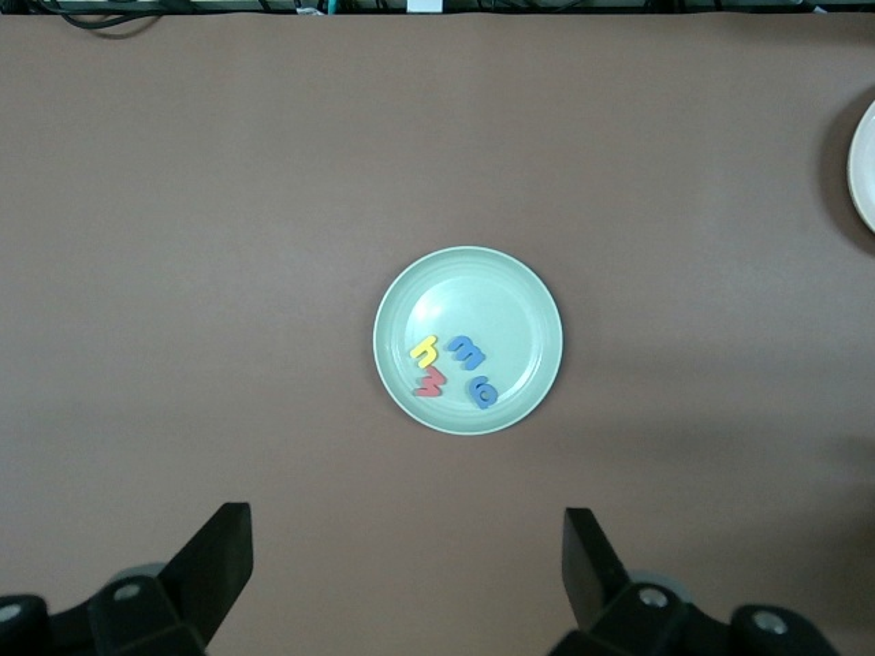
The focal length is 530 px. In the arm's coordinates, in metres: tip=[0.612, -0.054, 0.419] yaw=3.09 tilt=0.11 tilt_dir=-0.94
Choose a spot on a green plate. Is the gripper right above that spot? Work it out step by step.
Green plate: pixel (477, 282)
Spot straight below the gripper: (459, 388)
Error right in the picture ≈ 0.022 m
Error up in the picture ≈ 0.116 m
Picture right, in the arm's axes = (cos(yaw), sin(yaw)) = (cos(3.09), sin(3.09)) = (-0.999, 0.052)
Picture up, in the arm's axes = (-sin(yaw), cos(yaw)) = (-0.052, -0.999)
Move = error right × picture right + error up × picture up = 0.022 × (-0.999, 0.052) + 0.116 × (-0.052, -0.999) = (-0.028, -0.115) m
Target = tip + move = (0.612, -0.054) + (-0.028, -0.115) = (0.584, -0.169) m
Distance to move = √((-0.028)² + (-0.115)²) = 0.118 m
Lined up (within 0.02 m)? 0.118 ≥ 0.02, so no
